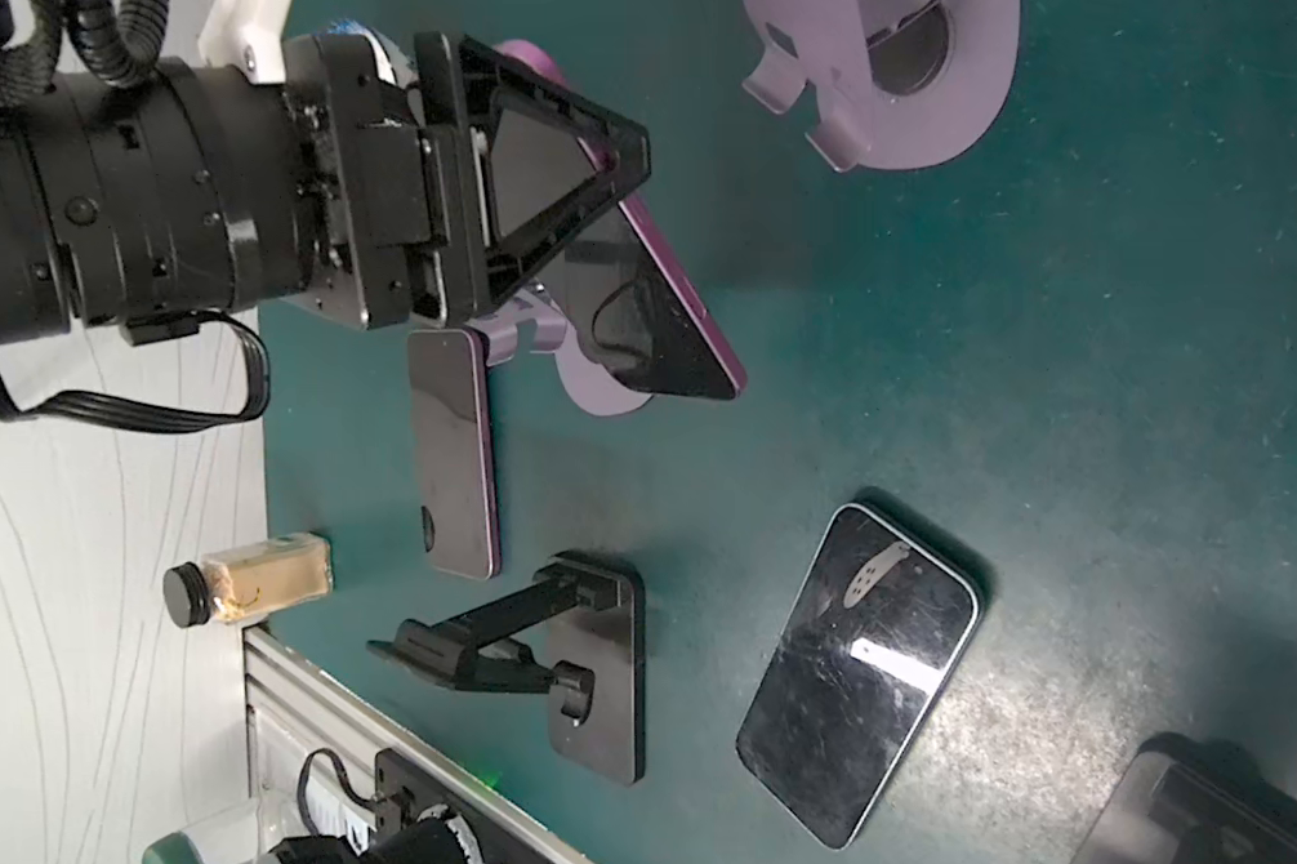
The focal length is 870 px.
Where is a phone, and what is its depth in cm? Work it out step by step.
Position in the image: (879, 627)
Edges: (779, 642), (924, 714)
Apparent size = √((924 − 779)² + (714 − 642)²) = 162 px
Real size ≈ 7.0 cm
Depth = focal length × real size / apparent size = 870 × 7.0 / 162 = 37.6 cm
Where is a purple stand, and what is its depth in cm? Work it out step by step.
Position in the image: (897, 31)
Edges: (756, 29), (1015, 59)
Apparent size = √((1015 − 756)² + (59 − 29)²) = 261 px
Real size ≈ 9.9 cm
Depth = focal length × real size / apparent size = 870 × 9.9 / 261 = 33.0 cm
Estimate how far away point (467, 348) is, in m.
0.527
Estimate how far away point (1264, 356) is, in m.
0.282
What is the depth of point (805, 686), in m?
0.403
